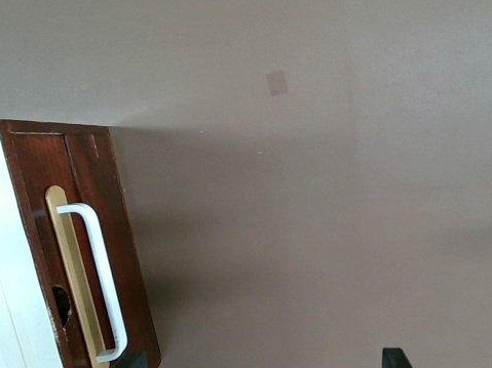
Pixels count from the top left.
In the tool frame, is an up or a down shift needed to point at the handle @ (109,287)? Down.
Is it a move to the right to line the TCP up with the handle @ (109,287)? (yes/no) No.
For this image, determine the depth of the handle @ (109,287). Roughly 0.421 m.
